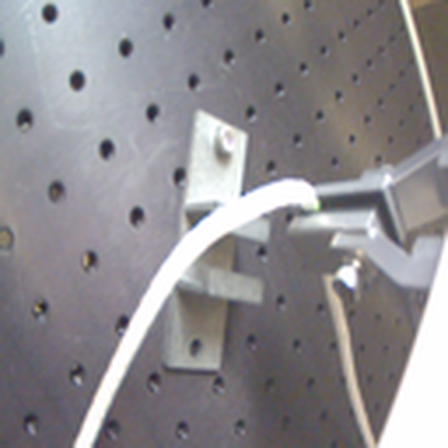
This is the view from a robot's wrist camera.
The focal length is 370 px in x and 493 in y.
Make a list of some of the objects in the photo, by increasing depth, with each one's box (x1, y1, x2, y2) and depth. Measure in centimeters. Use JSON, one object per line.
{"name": "black perforated metal board", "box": [0, 0, 430, 448], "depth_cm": 13.9}
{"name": "grey metal bracket", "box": [164, 112, 270, 371], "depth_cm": 16.2}
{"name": "metal screw", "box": [217, 126, 238, 158], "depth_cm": 16.9}

